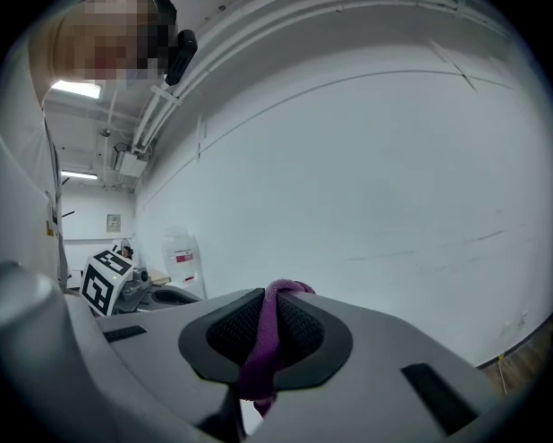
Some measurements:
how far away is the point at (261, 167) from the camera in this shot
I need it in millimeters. Roughly 842mm
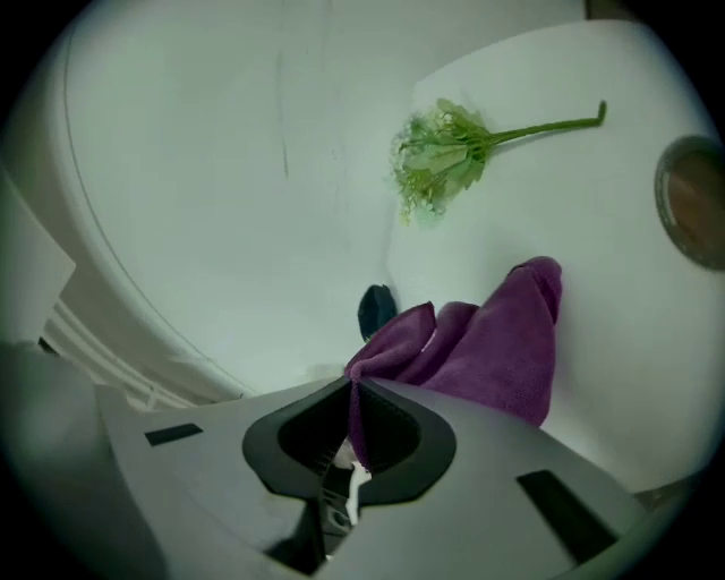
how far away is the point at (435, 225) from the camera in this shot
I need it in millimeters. Roughly 276mm
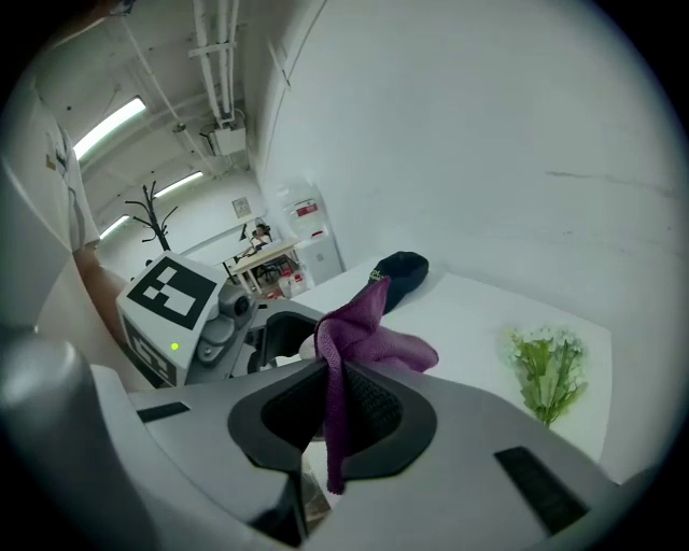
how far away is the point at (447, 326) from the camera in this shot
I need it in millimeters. Roughly 332mm
